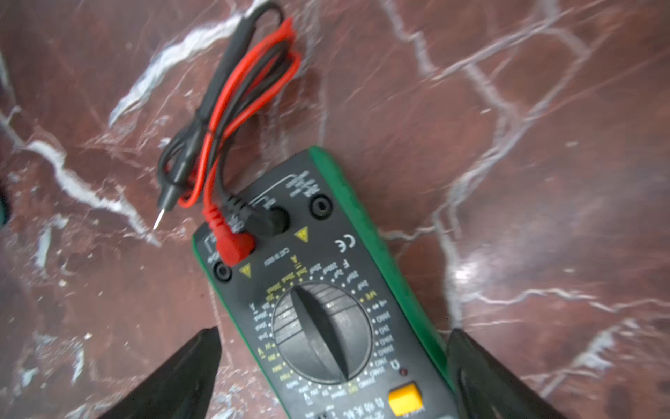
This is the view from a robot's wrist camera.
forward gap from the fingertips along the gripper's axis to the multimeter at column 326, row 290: 1.0 centimeters
